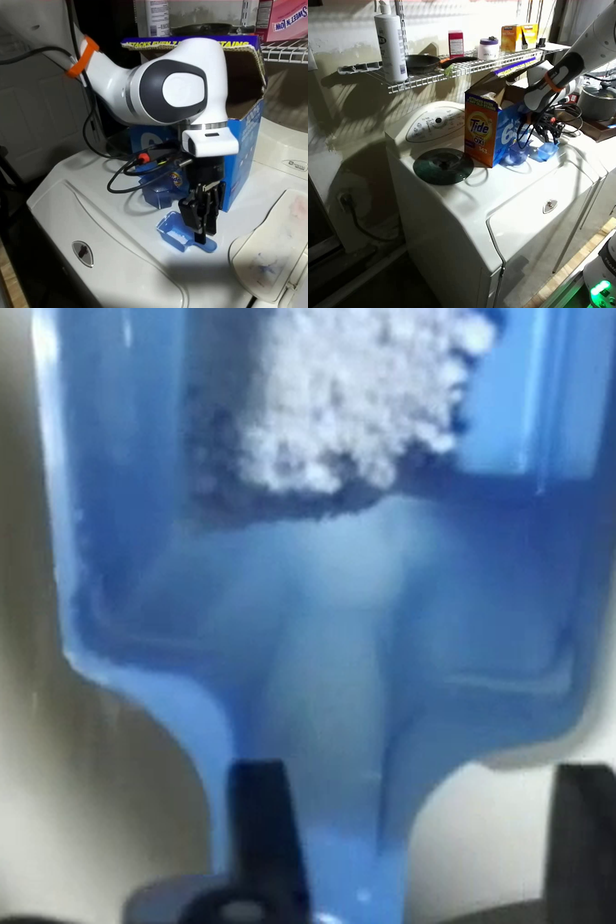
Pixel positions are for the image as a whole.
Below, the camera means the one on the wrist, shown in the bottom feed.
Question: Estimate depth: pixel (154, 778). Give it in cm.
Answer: 23.9 cm.

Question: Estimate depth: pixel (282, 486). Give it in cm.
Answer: 18.4 cm.

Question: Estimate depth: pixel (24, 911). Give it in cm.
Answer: 27.6 cm.

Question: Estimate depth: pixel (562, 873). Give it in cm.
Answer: 17.2 cm.

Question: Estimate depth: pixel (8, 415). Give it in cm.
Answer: 21.4 cm.

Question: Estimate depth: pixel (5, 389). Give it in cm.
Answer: 21.2 cm.

